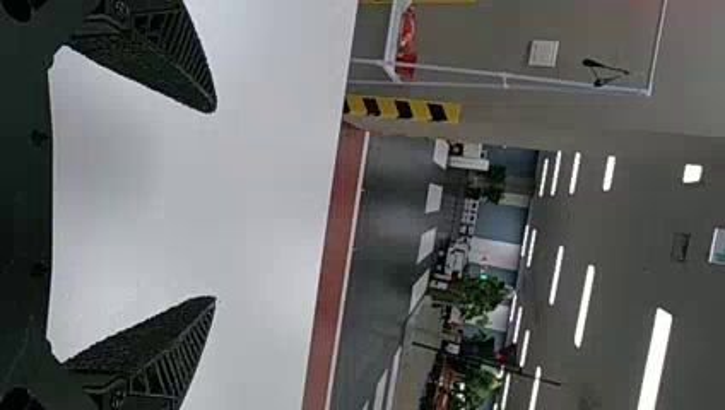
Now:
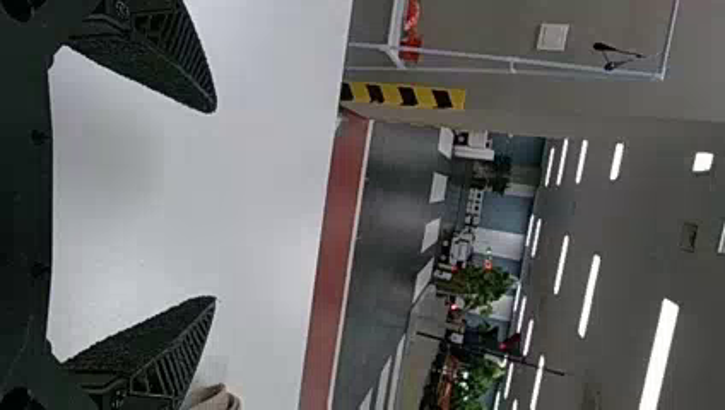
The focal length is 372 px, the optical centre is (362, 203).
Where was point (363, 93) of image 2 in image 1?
[360, 106]
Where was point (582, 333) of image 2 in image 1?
[578, 344]
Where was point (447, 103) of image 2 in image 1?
[441, 116]
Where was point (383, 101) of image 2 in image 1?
[380, 114]
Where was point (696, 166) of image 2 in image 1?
[686, 177]
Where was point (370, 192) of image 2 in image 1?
[366, 202]
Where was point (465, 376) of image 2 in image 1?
[462, 387]
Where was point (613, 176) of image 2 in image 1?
[605, 187]
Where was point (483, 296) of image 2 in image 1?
[479, 306]
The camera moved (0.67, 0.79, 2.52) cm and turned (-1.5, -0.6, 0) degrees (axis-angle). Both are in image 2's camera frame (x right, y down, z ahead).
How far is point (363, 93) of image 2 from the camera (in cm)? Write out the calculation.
Same point in image 1: (360, 106)
Lens distortion: small
Corrected for the turn = (360, 106) rotated by (1.5, 0.6, 0) degrees = (364, 96)
Shift in y = 96 − 93 = 3 px, too small to triangulate
Depth by eye ≈ 211.2 cm
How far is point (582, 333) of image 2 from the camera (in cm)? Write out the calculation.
Same point in image 1: (578, 344)
Lens distortion: small
Corrected for the turn = (578, 344) rotated by (1.5, 0.6, 0) degrees = (581, 334)
Shift in x = 581 − 582 = -1 px, too small to triangulate
Depth by eye ≈ 555.4 cm
